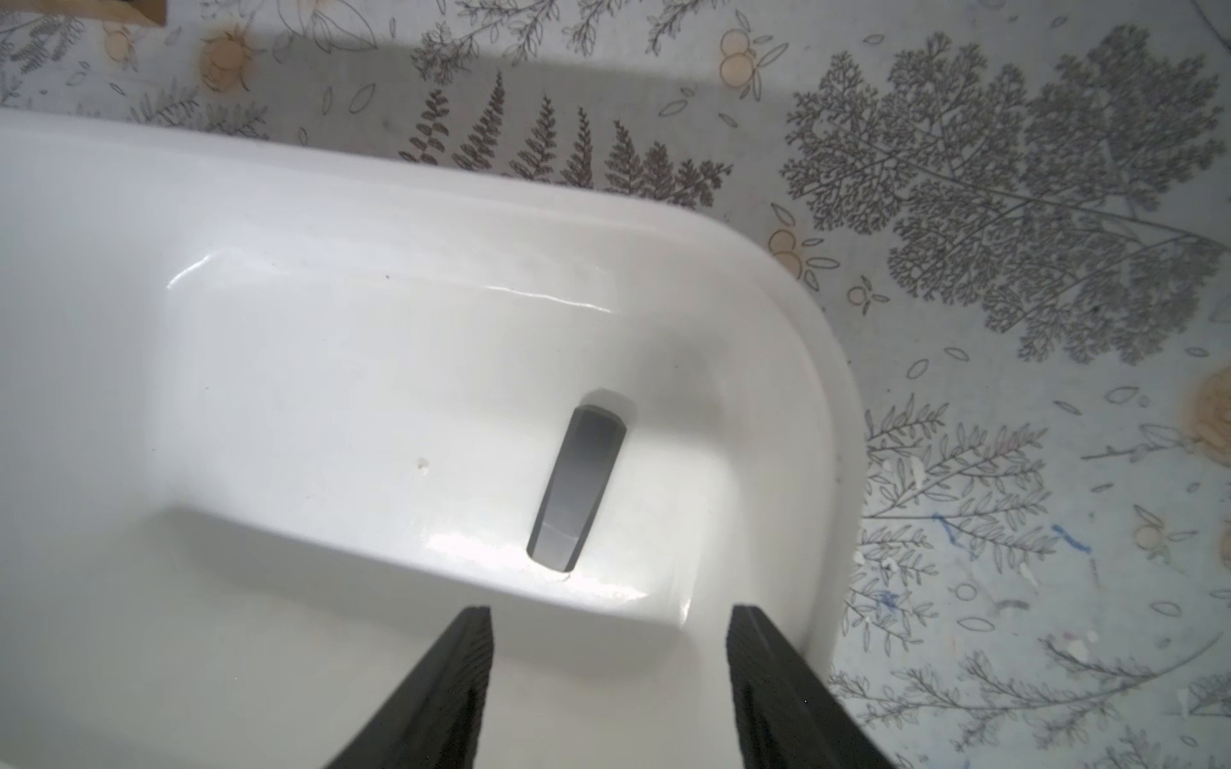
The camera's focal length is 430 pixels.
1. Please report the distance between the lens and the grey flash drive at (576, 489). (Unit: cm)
15.0cm
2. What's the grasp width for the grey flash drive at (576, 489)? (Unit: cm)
1.9cm
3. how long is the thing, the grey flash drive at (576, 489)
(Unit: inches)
2.3in
